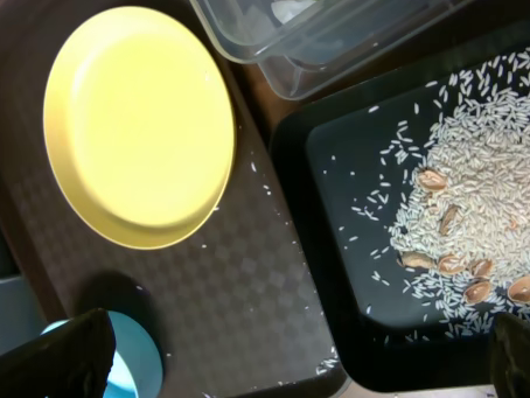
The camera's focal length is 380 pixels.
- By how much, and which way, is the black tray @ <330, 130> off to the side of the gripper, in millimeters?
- Right: 23 mm.
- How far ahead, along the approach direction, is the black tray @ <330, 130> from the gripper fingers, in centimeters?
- Approx. 18.4 cm.
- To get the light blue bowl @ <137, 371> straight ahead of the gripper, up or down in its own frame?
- Down.
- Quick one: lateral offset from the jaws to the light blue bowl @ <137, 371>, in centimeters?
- Left: 13.1 cm.
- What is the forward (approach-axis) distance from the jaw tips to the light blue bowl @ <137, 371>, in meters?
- Approx. 0.152 m.
